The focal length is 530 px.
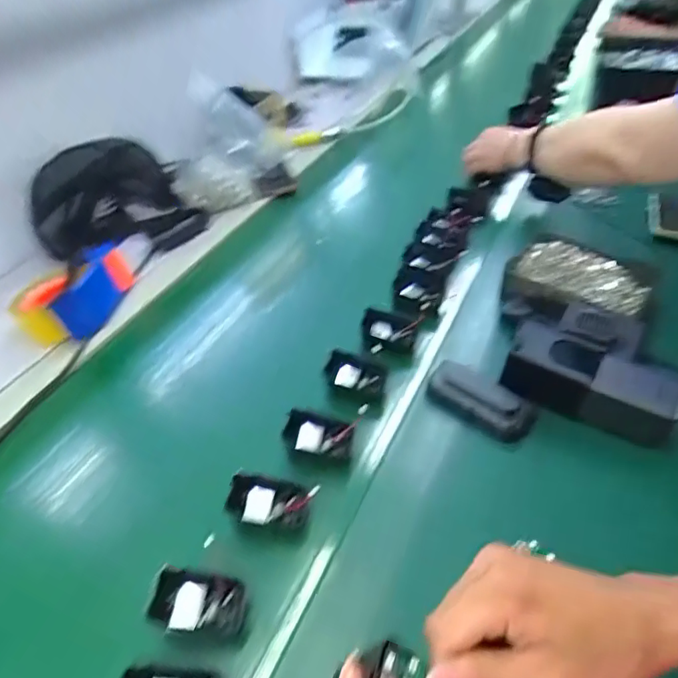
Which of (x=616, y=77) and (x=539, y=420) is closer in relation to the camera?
(x=539, y=420)

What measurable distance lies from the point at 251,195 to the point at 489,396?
2.151 ft

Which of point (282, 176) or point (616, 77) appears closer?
point (282, 176)

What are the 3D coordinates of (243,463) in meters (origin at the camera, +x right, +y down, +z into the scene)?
(-0.227, 0.297, 1.252)

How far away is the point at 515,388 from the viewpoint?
54.2 centimetres

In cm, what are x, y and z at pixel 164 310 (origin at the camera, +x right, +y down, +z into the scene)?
(-33.2, -5.4, 100.0)

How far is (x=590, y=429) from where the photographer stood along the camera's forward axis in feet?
1.694

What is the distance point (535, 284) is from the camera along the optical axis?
2.109 ft

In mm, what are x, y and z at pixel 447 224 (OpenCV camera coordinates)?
(162, -171, 783)

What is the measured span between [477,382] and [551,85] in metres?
1.083

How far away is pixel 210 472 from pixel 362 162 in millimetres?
949

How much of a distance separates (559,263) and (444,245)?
167 millimetres

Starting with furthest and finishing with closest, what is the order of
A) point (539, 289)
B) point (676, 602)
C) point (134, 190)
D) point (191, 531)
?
point (191, 531), point (134, 190), point (539, 289), point (676, 602)

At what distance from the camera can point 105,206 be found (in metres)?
0.911

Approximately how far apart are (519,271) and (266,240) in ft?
1.872

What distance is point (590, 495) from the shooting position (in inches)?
20.48

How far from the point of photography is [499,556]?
0.274 meters

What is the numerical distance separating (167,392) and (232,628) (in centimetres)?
85.4

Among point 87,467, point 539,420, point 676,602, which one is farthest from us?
point 87,467

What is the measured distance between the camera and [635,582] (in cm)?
28.0

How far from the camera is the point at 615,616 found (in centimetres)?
25.4

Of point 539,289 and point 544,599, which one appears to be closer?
point 544,599

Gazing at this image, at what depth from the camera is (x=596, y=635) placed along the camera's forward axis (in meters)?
0.244
